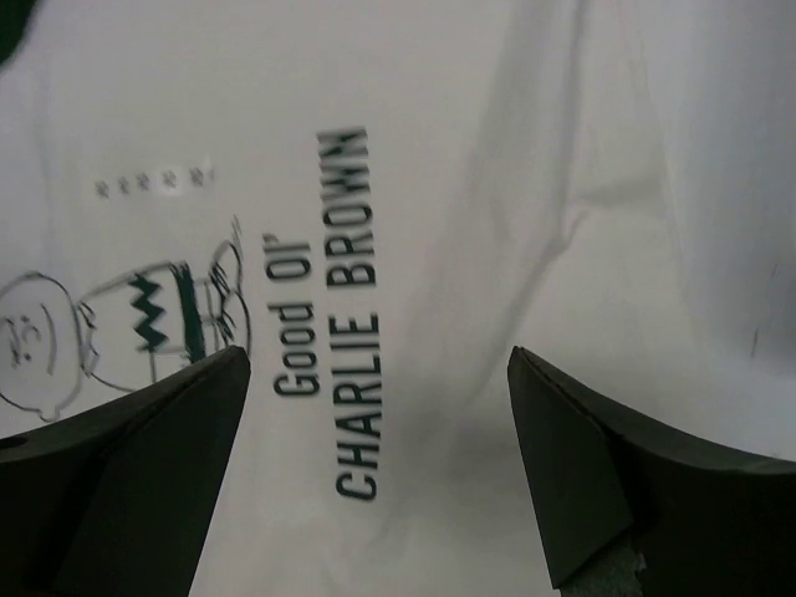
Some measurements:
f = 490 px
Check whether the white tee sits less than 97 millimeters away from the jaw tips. No.
